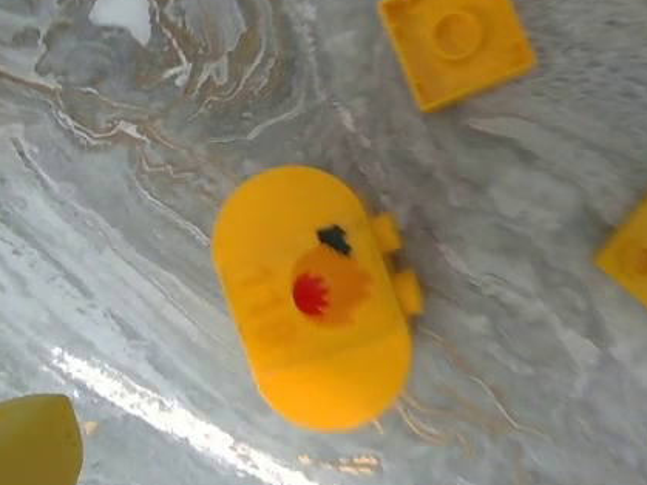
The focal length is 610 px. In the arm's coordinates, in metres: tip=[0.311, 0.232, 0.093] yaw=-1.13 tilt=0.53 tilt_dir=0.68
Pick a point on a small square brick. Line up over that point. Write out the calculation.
Small square brick: at (456, 31)
Where the gripper would land: (394, 356)
Error right in the image ≈ 0.017 m
Error up in the image ≈ 0.080 m
Image right, in the arm's axes = (cos(yaw), sin(yaw)) = (cos(-1.13), sin(-1.13)) = (0.427, -0.904)
Image up, in the arm's axes = (-sin(yaw), cos(yaw)) = (0.904, 0.427)
Move = error right * image right + error up * image up = 0.017 * (0.427, -0.904) + 0.080 * (0.904, 0.427) = (0.080, 0.019) m
Goal = tip + move = (0.311, 0.232) + (0.080, 0.019) = (0.391, 0.251) m
Distance to move = sqrt(0.080^2 + 0.019^2) = 0.082 m
Lined up before the move (within 0.02 m)? 0.082 >= 0.02, so no
